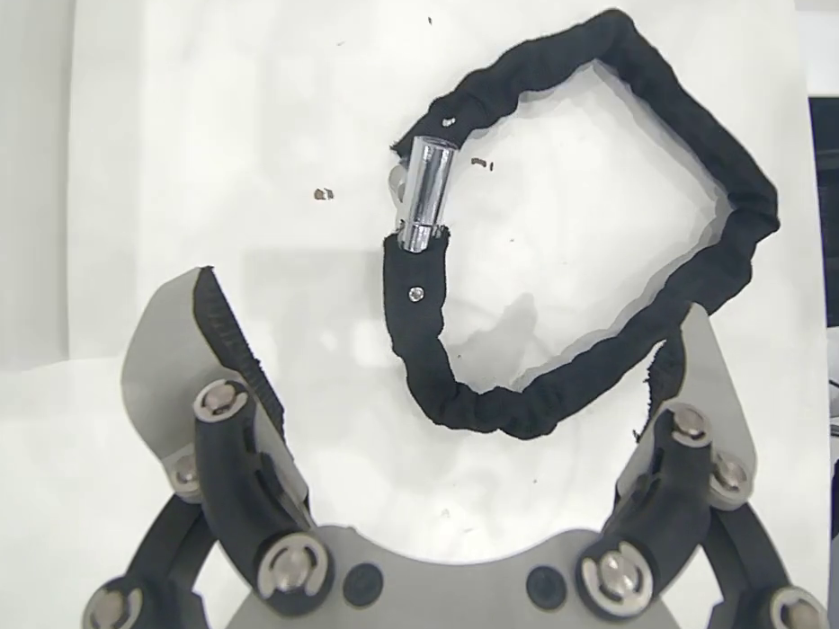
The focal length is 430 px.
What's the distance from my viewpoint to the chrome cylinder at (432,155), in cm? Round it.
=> Maybe 18 cm.
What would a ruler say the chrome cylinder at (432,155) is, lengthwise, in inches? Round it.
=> Roughly 2 in at its longest.
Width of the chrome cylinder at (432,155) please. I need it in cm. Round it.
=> roughly 2 cm
